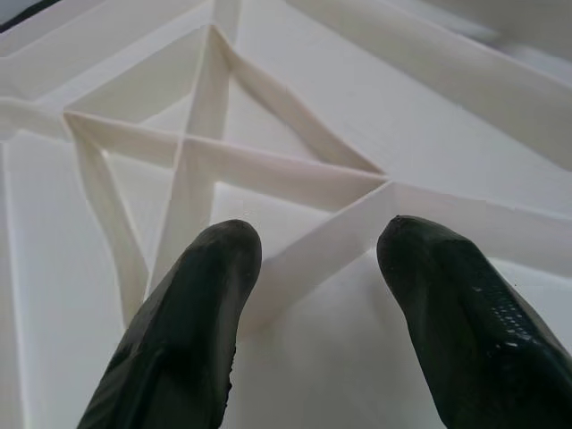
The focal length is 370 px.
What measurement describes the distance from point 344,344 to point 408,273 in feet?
0.135

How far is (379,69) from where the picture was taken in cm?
17.9

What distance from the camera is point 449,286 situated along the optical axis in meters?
0.066

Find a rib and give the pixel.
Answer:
(323, 241)

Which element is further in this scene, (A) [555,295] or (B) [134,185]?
(B) [134,185]

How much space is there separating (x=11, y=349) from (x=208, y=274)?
129 millimetres

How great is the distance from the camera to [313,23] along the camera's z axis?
207 mm

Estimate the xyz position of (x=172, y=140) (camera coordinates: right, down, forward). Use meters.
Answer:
(-0.054, -0.033, 0.167)

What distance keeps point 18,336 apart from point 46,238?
0.044m

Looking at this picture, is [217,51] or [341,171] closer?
[341,171]

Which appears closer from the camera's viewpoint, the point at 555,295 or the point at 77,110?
the point at 555,295

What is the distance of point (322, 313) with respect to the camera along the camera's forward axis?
0.399 feet

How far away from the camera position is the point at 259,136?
17.2cm

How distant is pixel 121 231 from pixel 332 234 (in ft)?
0.304

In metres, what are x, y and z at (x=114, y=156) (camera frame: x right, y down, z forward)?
(-0.086, -0.028, 0.178)

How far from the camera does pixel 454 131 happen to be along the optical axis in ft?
0.493

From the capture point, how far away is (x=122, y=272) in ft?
0.460

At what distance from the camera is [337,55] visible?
19.0cm
